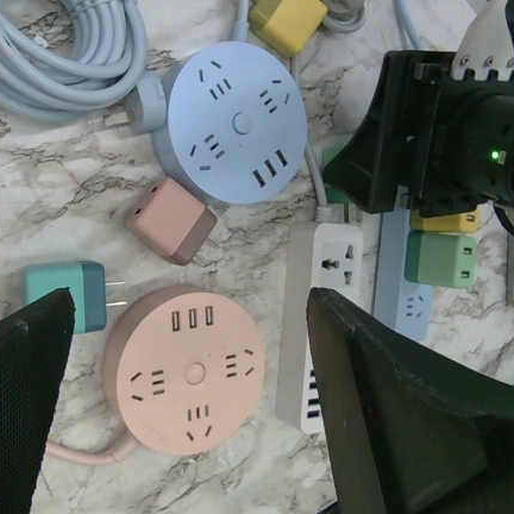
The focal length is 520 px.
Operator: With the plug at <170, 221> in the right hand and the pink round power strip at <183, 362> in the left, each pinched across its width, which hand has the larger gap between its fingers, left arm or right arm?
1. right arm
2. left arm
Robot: 2
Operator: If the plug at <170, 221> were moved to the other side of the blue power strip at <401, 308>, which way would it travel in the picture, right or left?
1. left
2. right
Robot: 2
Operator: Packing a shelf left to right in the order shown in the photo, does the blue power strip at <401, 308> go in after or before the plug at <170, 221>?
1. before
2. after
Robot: 2
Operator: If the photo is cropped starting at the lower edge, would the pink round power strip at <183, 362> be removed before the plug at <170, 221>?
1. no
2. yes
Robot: 2
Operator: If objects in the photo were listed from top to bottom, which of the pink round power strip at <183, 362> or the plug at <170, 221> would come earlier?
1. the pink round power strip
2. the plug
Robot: 2
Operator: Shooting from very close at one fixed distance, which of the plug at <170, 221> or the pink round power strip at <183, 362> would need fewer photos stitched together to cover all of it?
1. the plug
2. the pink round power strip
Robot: 1
